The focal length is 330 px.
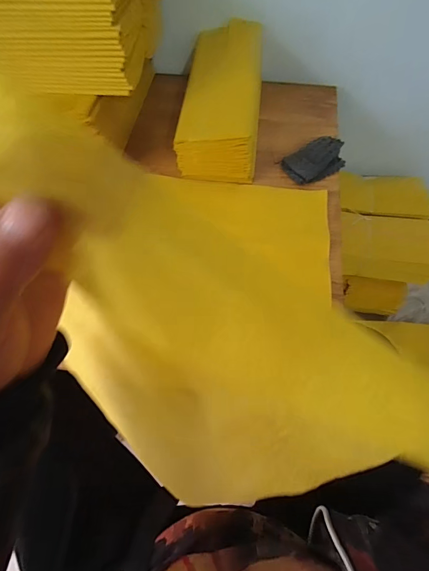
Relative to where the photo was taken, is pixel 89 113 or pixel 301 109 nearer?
pixel 89 113

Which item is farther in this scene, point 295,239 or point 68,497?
point 295,239

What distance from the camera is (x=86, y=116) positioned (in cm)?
49.9

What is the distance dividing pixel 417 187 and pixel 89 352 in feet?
2.72

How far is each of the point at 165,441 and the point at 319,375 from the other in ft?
0.81

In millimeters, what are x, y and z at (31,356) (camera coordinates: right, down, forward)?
(-85, 33, 151)

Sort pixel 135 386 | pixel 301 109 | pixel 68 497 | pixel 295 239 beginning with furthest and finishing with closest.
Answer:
1. pixel 301 109
2. pixel 295 239
3. pixel 135 386
4. pixel 68 497

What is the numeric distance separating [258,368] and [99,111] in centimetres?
47.5

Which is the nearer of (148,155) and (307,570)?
(307,570)

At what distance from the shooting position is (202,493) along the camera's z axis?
0.46m

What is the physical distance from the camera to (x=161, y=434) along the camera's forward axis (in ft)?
1.54

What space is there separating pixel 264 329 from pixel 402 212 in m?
0.55

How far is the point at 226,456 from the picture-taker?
1.592 feet

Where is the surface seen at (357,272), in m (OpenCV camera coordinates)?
(0.337, -0.031, 0.771)

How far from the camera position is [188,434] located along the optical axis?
48.3 cm

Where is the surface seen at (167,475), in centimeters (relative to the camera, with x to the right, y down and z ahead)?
(-6.5, 26.5, 45.6)

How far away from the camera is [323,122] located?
657mm

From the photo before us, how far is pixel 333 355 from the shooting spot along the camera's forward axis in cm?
49.0

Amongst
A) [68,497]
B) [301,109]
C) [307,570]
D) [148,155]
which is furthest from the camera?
[301,109]

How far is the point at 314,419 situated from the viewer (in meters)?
0.49

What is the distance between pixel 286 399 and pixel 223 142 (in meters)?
0.41

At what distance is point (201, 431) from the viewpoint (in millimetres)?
488

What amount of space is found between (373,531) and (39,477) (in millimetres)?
356
